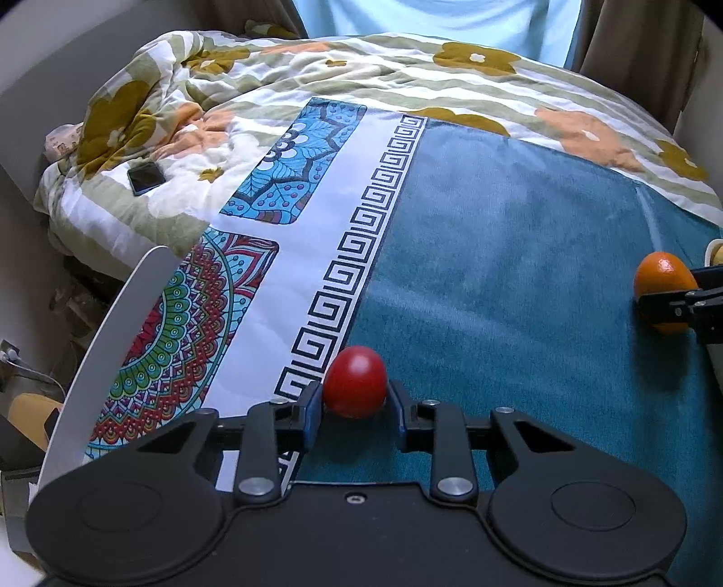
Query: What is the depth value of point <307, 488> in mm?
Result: 63 millimeters.
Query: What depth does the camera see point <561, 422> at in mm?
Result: 156 millimeters.
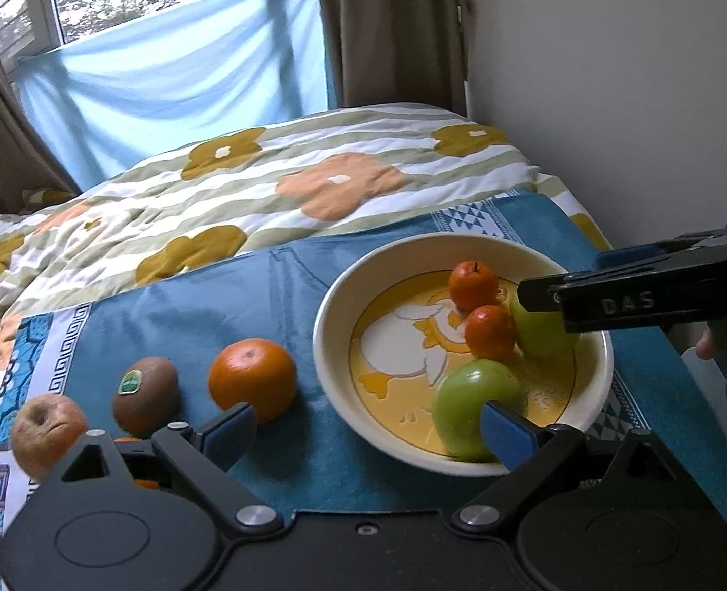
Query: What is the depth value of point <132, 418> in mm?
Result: 219 millimeters.
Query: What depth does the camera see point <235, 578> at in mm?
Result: 43 millimeters.
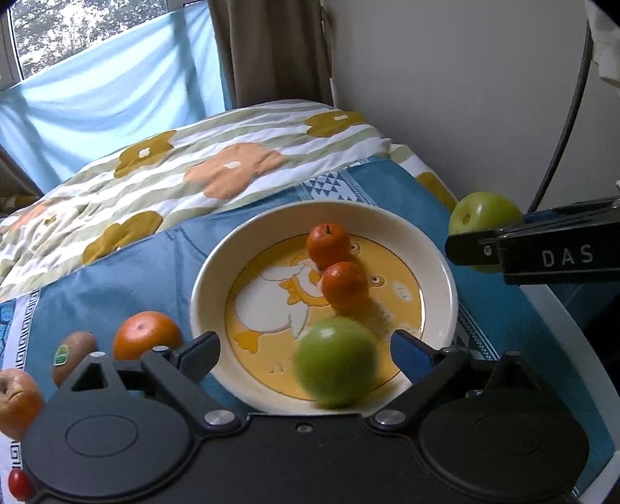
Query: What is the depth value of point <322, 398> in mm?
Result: 161 millimeters.
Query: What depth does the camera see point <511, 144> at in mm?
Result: 577 millimeters.
